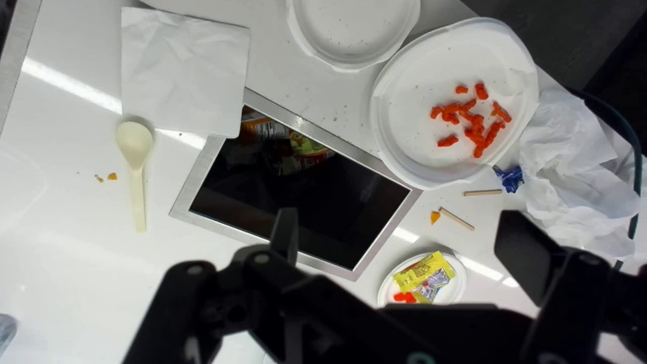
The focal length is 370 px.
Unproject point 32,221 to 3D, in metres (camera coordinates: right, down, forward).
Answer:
(-0.338, 0.044, 0.427)

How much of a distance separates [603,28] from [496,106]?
135.2 centimetres

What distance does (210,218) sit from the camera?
1.548 ft

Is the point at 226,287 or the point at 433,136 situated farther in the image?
the point at 433,136

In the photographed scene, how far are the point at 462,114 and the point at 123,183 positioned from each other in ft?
1.367

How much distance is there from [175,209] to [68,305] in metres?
0.205

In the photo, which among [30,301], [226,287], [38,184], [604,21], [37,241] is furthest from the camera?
[604,21]

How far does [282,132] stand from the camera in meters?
0.441

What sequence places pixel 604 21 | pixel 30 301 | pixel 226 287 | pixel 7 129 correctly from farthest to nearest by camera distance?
1. pixel 604 21
2. pixel 30 301
3. pixel 7 129
4. pixel 226 287

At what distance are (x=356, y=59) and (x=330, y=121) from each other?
0.077 m

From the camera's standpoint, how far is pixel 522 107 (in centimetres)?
47.5

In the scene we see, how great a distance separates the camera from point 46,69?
361 millimetres

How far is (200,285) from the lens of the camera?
100 millimetres

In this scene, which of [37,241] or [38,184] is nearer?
[38,184]

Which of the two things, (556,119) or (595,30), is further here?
(595,30)

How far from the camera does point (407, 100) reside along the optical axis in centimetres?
45.4

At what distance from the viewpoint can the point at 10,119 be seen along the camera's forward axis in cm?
37.5

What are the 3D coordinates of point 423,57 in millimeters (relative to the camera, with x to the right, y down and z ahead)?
(112, -143, 424)

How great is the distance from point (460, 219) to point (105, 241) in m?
0.485

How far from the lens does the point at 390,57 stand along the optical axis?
0.429 metres

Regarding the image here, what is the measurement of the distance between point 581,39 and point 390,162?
4.646 ft

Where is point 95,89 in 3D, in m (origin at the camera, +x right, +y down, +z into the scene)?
(-0.235, -0.095, 0.378)

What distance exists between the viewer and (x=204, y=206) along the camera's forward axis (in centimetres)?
46.2
